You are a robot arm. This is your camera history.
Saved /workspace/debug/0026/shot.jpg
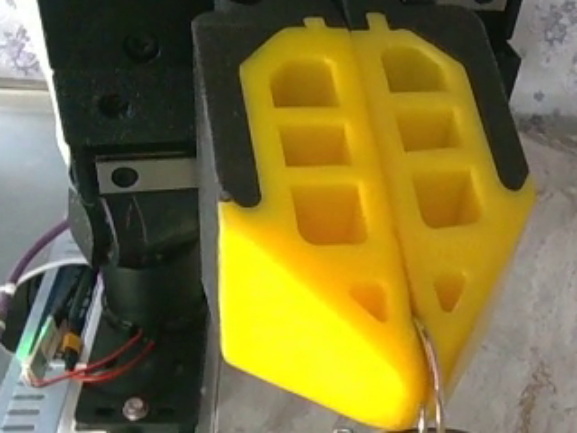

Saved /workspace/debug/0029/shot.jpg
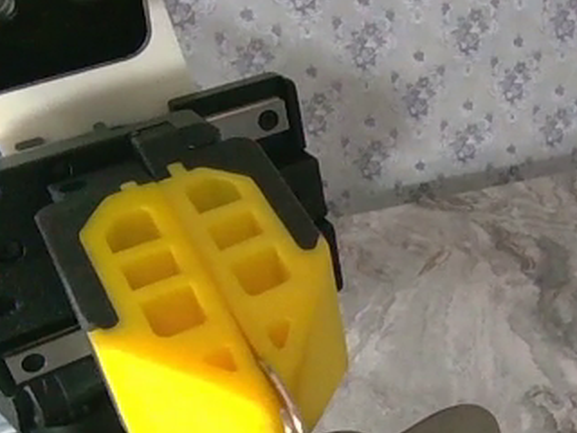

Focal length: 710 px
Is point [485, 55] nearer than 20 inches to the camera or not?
No.
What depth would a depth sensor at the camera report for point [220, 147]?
Approx. 6.8 inches.
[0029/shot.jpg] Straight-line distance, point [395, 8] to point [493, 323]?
Approx. 13.3 inches.
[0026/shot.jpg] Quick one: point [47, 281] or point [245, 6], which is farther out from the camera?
Point [47, 281].
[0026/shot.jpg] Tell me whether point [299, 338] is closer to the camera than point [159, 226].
Yes.
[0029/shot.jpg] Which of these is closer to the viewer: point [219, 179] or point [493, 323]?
Point [219, 179].
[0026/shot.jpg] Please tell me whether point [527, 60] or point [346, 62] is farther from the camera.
Point [527, 60].
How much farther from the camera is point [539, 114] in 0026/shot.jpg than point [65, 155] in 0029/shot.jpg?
23.0 inches.
